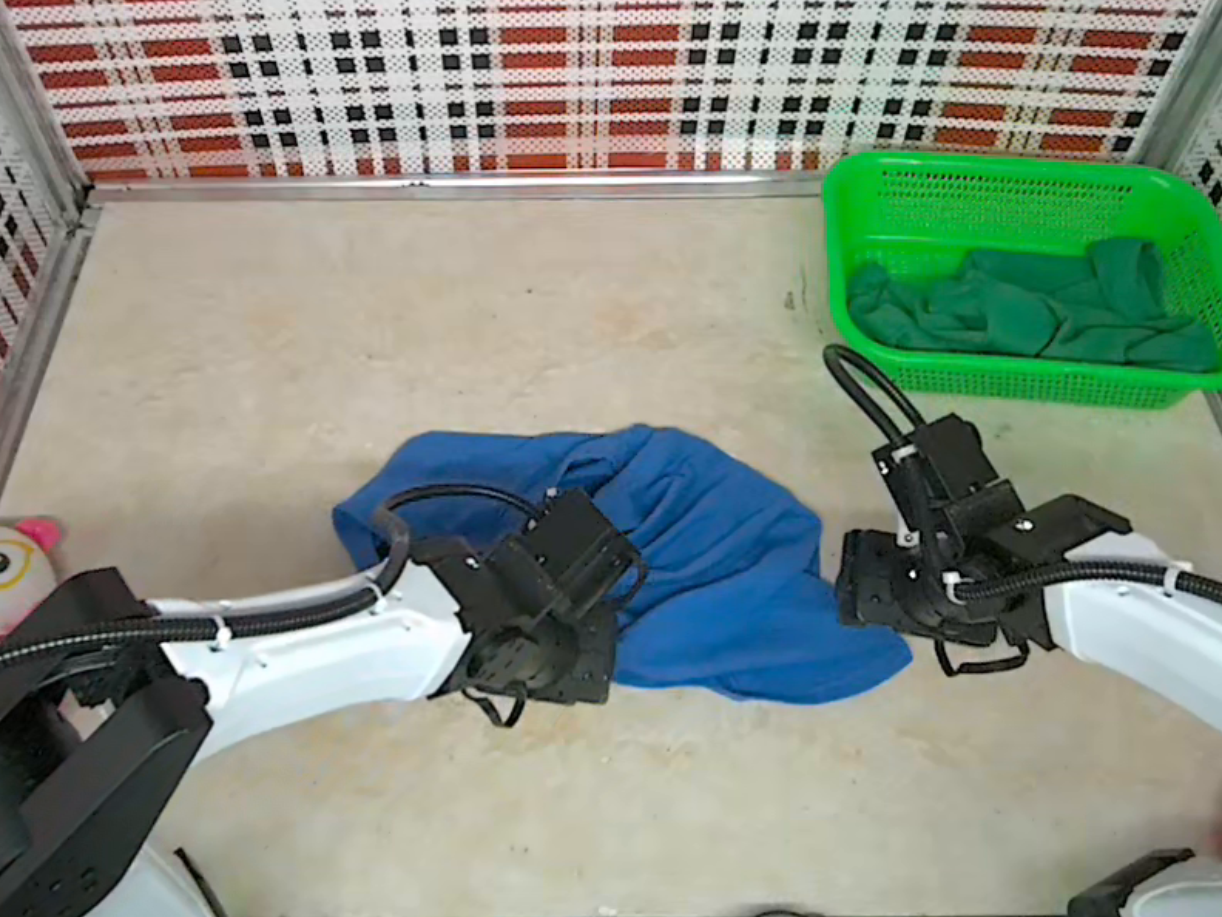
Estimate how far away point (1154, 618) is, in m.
0.554
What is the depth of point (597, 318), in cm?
112.5
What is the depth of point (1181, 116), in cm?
115.7
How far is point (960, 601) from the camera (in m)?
0.638
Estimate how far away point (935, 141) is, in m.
1.254
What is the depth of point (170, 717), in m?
0.446
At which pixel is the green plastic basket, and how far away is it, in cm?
(1065, 283), 112.0 cm
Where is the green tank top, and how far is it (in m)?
(1103, 304), 1.109 m
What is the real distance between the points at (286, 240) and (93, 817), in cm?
82.7
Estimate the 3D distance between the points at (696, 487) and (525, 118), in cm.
47.3
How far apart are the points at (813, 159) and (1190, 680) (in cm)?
81.1
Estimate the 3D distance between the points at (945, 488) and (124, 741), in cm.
48.3
